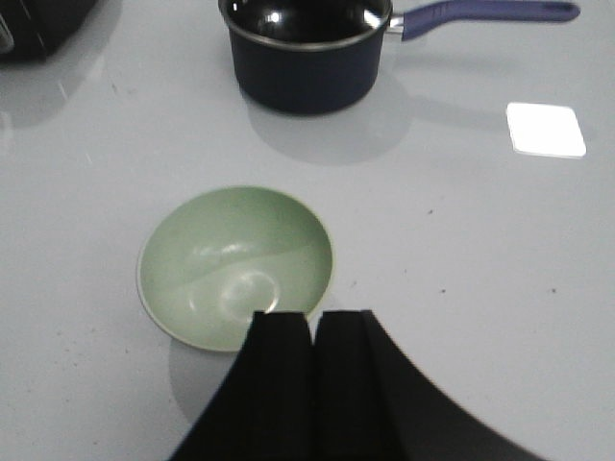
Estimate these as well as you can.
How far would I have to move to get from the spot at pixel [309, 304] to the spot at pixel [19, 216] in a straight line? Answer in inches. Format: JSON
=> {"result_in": 10.5}
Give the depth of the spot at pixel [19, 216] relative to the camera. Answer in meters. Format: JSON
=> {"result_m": 0.413}
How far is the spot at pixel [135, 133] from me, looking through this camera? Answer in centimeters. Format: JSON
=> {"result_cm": 47.8}
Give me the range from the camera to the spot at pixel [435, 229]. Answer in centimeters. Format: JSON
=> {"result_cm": 41.4}
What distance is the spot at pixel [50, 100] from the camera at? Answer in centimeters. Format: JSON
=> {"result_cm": 50.6}
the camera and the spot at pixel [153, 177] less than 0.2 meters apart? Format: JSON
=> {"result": false}
